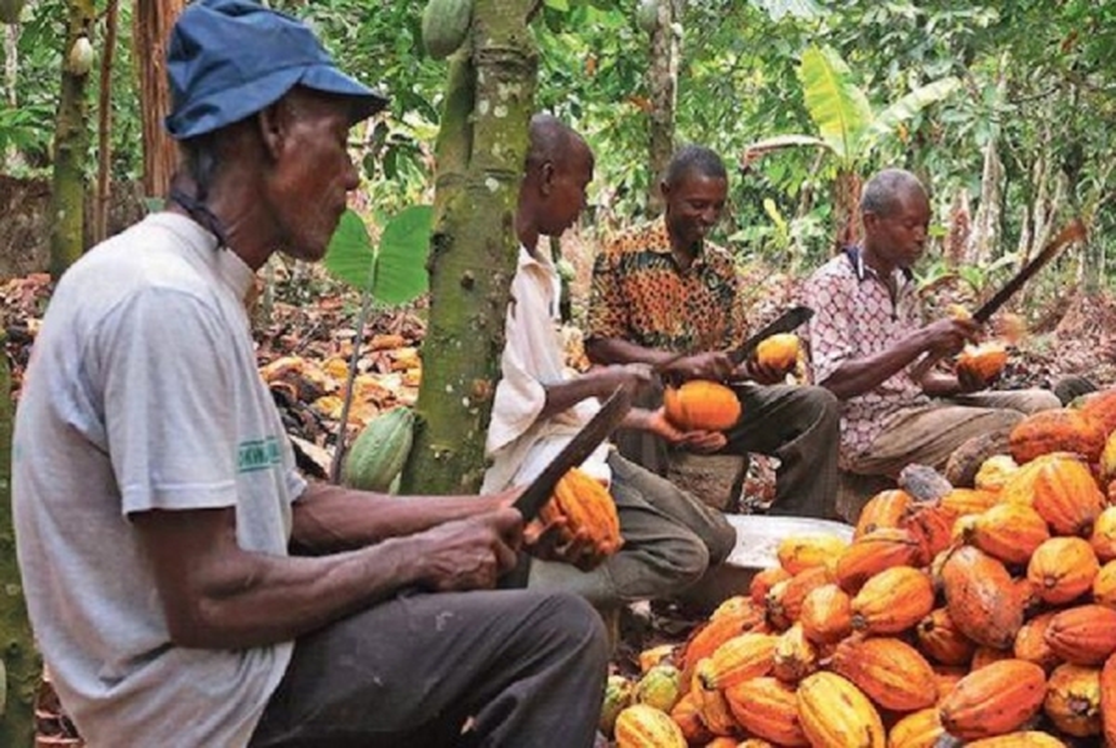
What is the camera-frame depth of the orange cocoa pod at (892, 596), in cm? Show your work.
Edges: (851, 600), (935, 600)
Real span parallel to the image plane ≈ 16.3 cm
Apparent span = 935 - 851 = 84 px
Focal length ≈ 1260 px
Distance from the camera = focal length * real span / apparent span = 1260 * 16.3 / 84 = 244.5 cm
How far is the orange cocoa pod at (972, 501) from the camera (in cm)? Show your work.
Edges: (940, 505), (999, 494)
Real span parallel to the image plane ≈ 12.7 cm
Apparent span = sqrt((999 - 940)^2 + (505 - 494)^2) = 60 px
Distance from the camera = focal length * real span / apparent span = 1260 * 12.7 / 60 = 266.7 cm
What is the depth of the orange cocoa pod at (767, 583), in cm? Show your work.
Edges: (782, 567), (752, 600)
Real span parallel to the image plane ≈ 10.5 cm
Apparent span = sqrt((782 - 752)^2 + (600 - 567)^2) = 45 px
Distance from the camera = focal length * real span / apparent span = 1260 * 10.5 / 45 = 294.0 cm
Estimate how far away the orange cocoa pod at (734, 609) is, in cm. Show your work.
Edges: (712, 613), (760, 607)
Real span parallel to the image plane ≈ 11.2 cm
Apparent span = sqrt((760 - 712)^2 + (613 - 607)^2) = 48 px
Distance from the camera = focal length * real span / apparent span = 1260 * 11.2 / 48 = 294.0 cm
